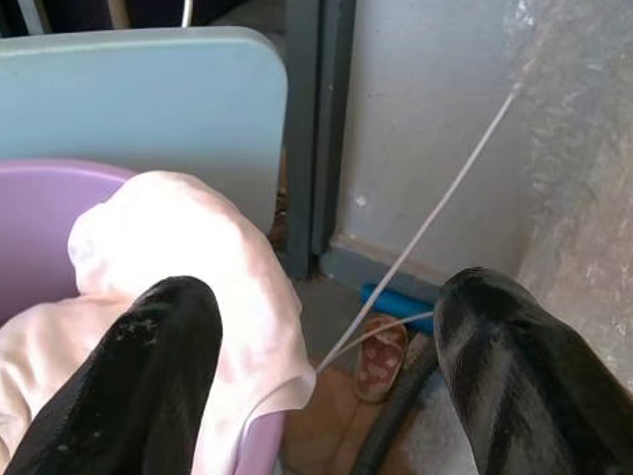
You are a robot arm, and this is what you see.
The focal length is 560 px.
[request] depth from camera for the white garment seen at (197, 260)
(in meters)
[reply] The depth is 0.321 meters.
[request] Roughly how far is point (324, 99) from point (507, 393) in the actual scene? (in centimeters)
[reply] Estimated: 79.1 centimeters.
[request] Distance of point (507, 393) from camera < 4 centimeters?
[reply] nope
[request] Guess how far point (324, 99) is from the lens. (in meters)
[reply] Its depth is about 0.833 meters.
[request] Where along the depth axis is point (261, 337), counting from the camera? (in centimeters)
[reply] Looks like 27.1 centimeters.
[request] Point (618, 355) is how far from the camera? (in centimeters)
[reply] I'd estimate 19.2 centimeters.
